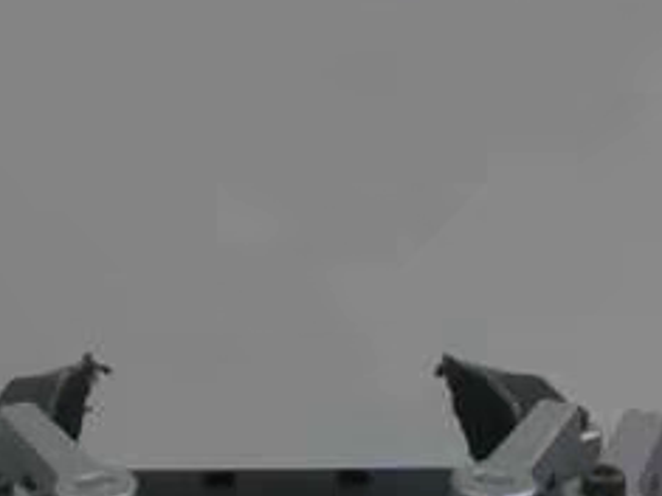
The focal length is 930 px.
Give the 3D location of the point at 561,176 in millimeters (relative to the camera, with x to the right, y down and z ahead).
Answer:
(160, -52, 675)

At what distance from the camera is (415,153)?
65.5cm

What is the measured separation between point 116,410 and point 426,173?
278 millimetres

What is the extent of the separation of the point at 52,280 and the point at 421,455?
0.296 m

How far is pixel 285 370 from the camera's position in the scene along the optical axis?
2.219 ft

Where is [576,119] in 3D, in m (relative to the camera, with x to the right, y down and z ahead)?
(0.169, -0.091, 0.667)

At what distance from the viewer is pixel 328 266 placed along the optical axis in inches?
26.14

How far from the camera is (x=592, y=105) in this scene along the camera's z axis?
0.667 meters

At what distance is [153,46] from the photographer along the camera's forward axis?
61.2 centimetres

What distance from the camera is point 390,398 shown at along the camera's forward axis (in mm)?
692

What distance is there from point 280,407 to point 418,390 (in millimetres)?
101

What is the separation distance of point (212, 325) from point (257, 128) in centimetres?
14.4

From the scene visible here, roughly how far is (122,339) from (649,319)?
380mm

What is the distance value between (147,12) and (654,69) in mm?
355

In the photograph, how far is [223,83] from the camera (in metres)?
0.624

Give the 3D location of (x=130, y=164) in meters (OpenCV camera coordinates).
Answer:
(-0.139, -0.057, 0.628)

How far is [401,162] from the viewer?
25.79 inches

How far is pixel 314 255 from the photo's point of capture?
0.660 metres
